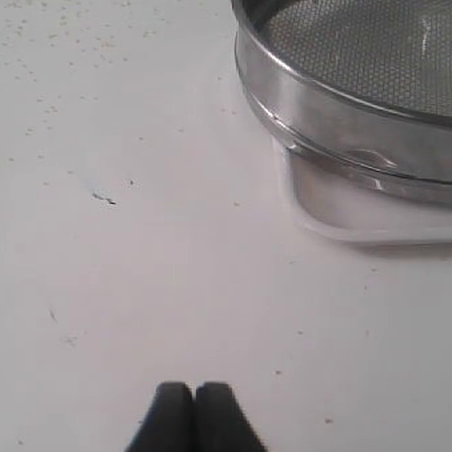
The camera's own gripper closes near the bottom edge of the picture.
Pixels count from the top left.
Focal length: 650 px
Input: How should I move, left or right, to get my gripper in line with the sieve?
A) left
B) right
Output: B
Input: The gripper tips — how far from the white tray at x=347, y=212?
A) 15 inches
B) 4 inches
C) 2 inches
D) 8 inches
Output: D
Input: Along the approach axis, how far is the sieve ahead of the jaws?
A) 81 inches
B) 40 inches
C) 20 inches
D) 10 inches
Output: D
